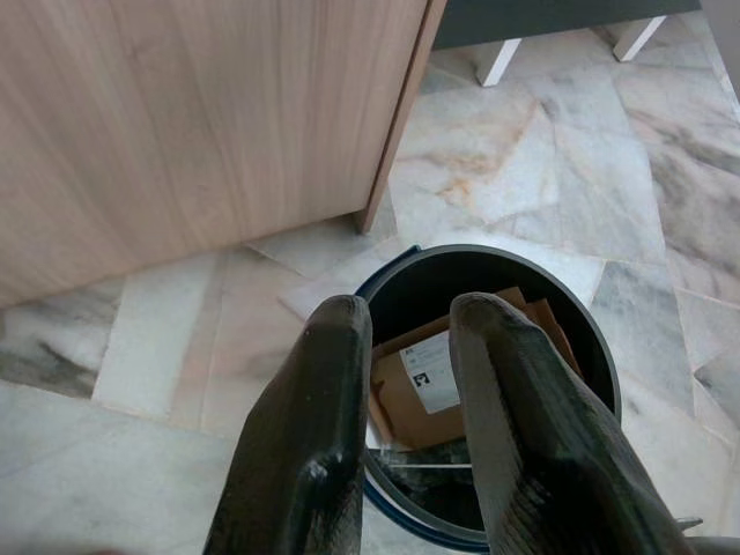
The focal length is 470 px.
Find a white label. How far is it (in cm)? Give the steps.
Position in the image: (424, 359)
Edges: (423, 340), (447, 407)
Apparent span = √((447 - 423)² + (407 - 340)²) = 71 px
Physical span ≈ 8.9 cm
Depth = focal length × physical span / apparent span = 470 × 8.9 / 71 = 58.9 cm
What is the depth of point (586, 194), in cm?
94.3
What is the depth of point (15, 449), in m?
0.611
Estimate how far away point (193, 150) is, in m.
0.460
